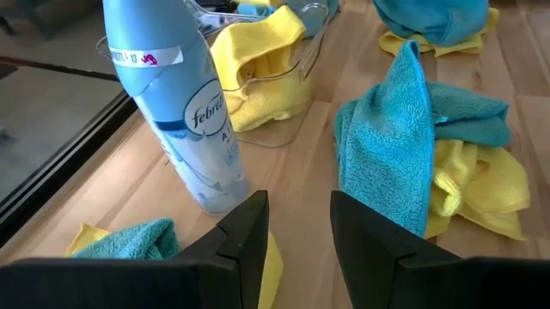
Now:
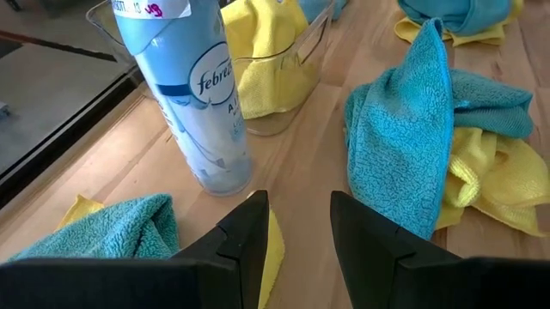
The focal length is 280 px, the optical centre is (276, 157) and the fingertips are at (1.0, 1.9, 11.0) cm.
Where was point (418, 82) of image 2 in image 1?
[400, 100]
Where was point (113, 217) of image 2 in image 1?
[118, 244]
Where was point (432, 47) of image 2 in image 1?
[410, 67]
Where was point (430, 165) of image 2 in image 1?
[415, 178]
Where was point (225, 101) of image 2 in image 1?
[218, 131]
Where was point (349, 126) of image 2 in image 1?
[339, 142]
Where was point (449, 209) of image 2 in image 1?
[436, 219]
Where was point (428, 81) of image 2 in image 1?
[408, 100]
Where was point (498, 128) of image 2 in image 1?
[478, 138]
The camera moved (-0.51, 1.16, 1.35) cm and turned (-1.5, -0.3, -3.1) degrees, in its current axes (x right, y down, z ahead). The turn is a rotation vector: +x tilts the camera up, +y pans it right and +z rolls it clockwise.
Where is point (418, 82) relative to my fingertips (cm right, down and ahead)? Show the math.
Match in image 1: (400, 100)
Lens distortion: small
Without the rotation = (400, 100) rotated by (1.5, 0.3, 3.1) degrees = (406, 99)
Disparity in y = 99 - 82 = 17 px
Pixels from centre = 99 - 157 = -58 px
Depth = (focal length * move down - pixels from centre * move ahead) / disparity = (280 * 1.16 - (-58) * 1.35) / 17 = (324.8 - (-78.3)) / 17 = 403.1 / 17 = 23.7 cm
Right of the camera: about 12.2 cm
Down from the camera: about -6.4 cm
Offset = (right, down, depth) - fingertips = (12.2, -6.4, 23.7) - (1.0, 1.9, 11.0) = (11.2, -8.3, 12.7) cm
Between the fingers? no
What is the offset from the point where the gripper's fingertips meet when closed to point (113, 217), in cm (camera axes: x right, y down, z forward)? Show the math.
Match in image 1: (118, 244)
Lens distortion: small
Without the rotation = (118, 244) rotated by (1.5, 0.3, 3.1) degrees = (117, 227)
Disparity in y = 227 - 217 = 10 px
Pixels from centre = 227 - 157 = 70 px
Depth = (focal length * move down - pixels from centre * move ahead) / disparity = (280 * 1.16 - 70 * 1.35) / 10 = (324.8 - 94.5) / 10 = 230.3 / 10 = 23.0 cm
Right of the camera: about -13.6 cm
Down from the camera: about 5.0 cm
Offset = (right, down, depth) - fingertips = (-13.6, 5.0, 23.0) - (1.0, 1.9, 11.0) = (-14.6, 3.1, 12.0) cm
Between the fingers? no
